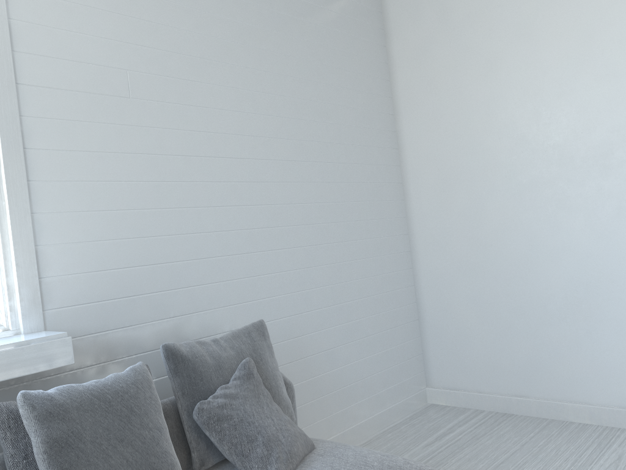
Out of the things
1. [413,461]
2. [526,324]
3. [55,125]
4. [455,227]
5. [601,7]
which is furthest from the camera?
[455,227]

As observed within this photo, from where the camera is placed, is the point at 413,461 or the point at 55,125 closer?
the point at 413,461

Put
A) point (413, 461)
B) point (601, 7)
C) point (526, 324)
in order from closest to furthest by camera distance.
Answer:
point (413, 461) → point (601, 7) → point (526, 324)

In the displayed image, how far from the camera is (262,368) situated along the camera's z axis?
2698mm

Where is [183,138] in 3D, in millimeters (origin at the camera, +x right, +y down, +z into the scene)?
(-739, -607, 3082)

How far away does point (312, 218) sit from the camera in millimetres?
3810

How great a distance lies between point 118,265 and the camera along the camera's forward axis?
2.74 m

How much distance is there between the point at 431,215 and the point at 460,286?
2.04 feet

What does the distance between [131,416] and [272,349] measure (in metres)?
0.93

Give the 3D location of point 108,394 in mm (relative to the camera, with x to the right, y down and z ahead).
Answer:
(-776, 567, 2057)

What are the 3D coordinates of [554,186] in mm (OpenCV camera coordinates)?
(1706, -408, 3824)

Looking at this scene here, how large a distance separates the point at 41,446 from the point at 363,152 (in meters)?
3.14

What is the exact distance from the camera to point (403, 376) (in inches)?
175

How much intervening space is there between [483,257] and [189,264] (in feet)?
7.70

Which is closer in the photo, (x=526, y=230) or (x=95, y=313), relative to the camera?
(x=95, y=313)

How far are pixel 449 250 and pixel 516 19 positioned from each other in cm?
178

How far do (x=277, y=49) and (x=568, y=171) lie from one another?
7.14 ft

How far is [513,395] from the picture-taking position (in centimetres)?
416

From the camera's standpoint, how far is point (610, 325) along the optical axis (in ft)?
12.0

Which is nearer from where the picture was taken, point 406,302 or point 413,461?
point 413,461

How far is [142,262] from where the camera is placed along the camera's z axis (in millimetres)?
2835

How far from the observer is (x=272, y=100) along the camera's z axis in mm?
3624

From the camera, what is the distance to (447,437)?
3.84 metres
